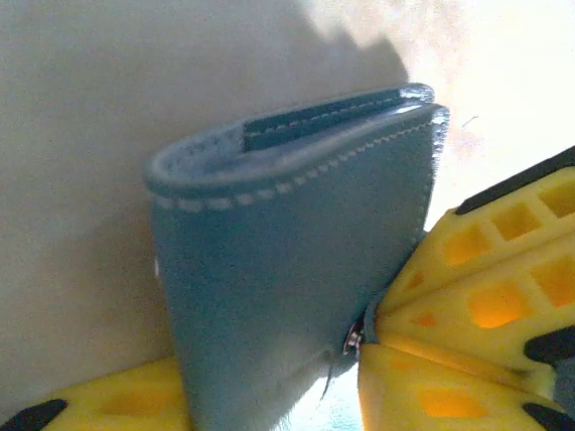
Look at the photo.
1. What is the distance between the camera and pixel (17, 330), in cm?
5.9 centimetres
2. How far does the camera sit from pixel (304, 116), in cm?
7.4 centimetres
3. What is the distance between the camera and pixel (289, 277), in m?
0.063 metres
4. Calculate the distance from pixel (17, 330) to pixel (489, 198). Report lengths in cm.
10.3 centimetres
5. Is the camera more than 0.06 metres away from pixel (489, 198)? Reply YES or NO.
YES
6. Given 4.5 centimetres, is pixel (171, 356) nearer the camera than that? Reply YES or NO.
NO
